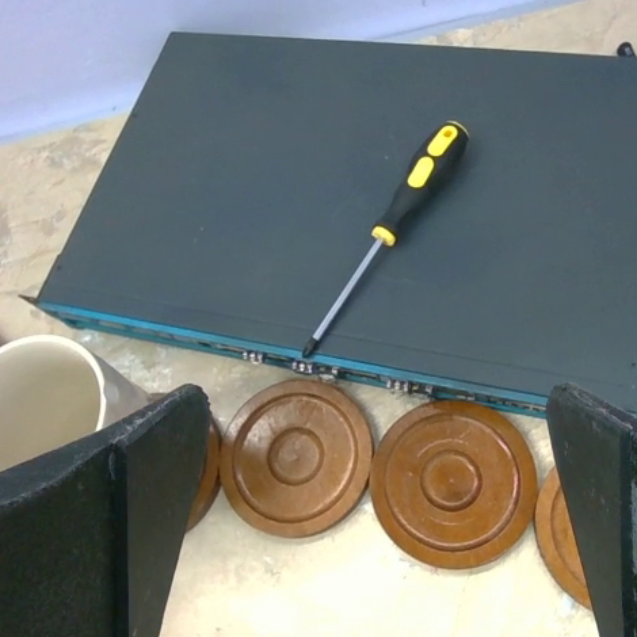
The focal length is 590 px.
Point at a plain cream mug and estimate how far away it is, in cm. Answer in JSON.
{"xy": [44, 393], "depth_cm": 33.4}
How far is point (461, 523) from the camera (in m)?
0.376
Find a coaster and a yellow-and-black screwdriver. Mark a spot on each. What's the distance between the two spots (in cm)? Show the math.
Coaster: pixel (454, 466), depth ≈ 39.1 cm
Yellow-and-black screwdriver: pixel (438, 156), depth ≈ 41.3 cm
Offset in the image plane ≈ 21.3 cm
Depth offset = 41.3 - 39.1 = 2.2 cm
Total distance = sqrt(offset in the image plane^2 + depth offset^2) = sqrt(21.3^2 + 2.2^2) = 21.4 cm
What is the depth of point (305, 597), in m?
0.381
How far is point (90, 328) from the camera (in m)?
0.477
